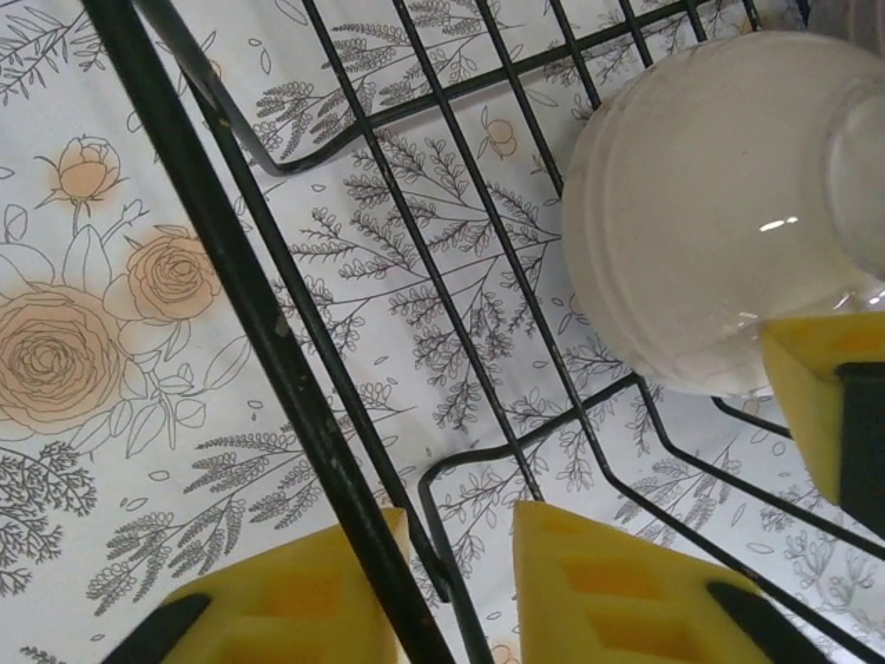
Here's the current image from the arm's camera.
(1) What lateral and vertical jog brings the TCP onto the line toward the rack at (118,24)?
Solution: Left 3.8 centimetres; up 7.7 centimetres.
